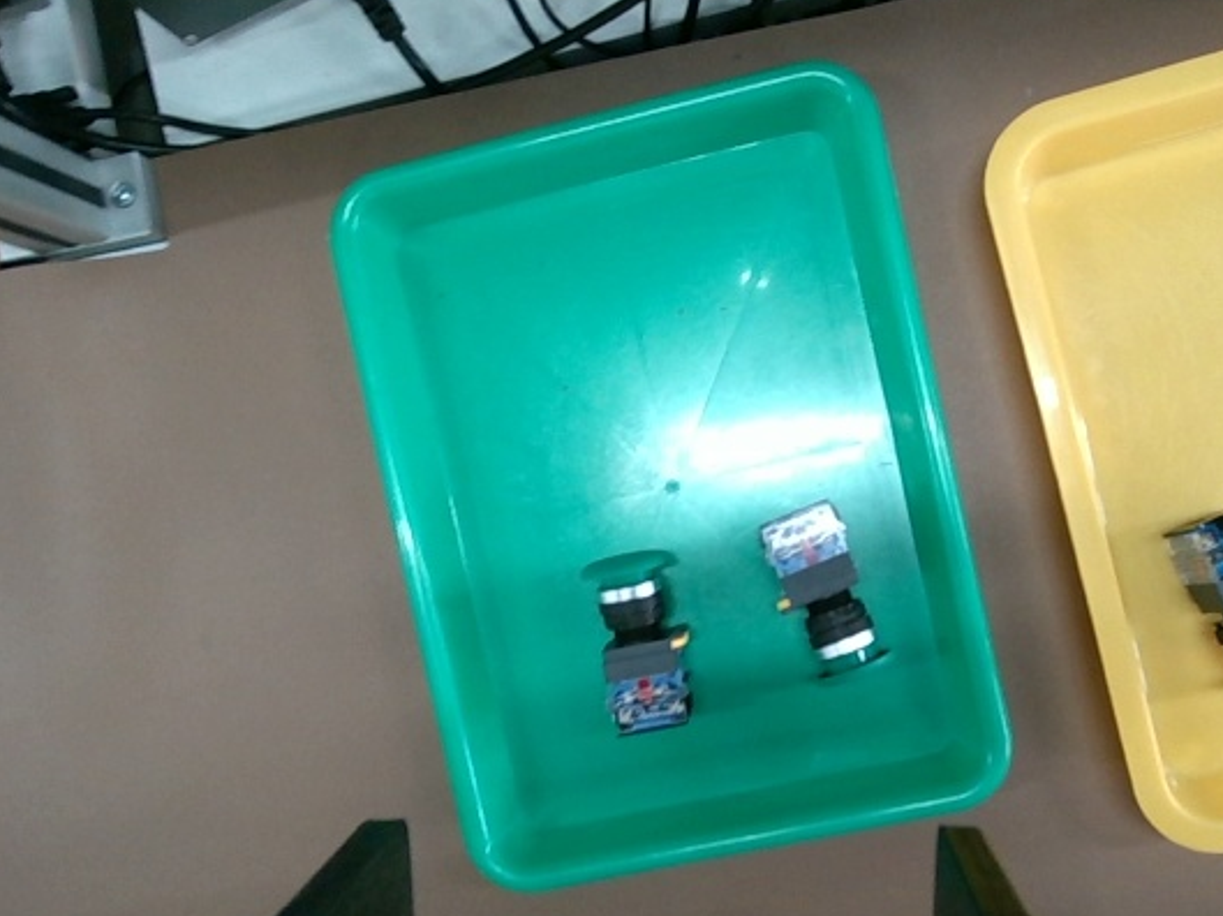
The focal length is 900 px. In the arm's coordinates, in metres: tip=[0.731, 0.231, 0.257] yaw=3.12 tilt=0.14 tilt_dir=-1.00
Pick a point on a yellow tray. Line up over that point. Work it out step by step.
Yellow tray: pixel (1060, 359)
Spot straight below the gripper: (757, 651)
Offset right in the image ≈ 0.132 m
Offset up in the image ≈ 0.129 m
Image right, in the arm's axes = (cos(yaw), sin(yaw)) = (cos(3.12), sin(3.12)) = (-1.000, 0.022)
Image up, in the arm's axes = (-sin(yaw), cos(yaw)) = (-0.022, -1.000)
Move = offset right × image right + offset up × image up = 0.132 × (-1.000, 0.022) + 0.129 × (-0.022, -1.000) = (-0.135, -0.126) m
Goal = tip + move = (0.731, 0.231) + (-0.135, -0.126) = (0.596, 0.105) m
Distance to move = √((-0.135)² + (-0.126)²) = 0.185 m
Lined up already (within 0.02 m)? 0.185 ≥ 0.02, so no
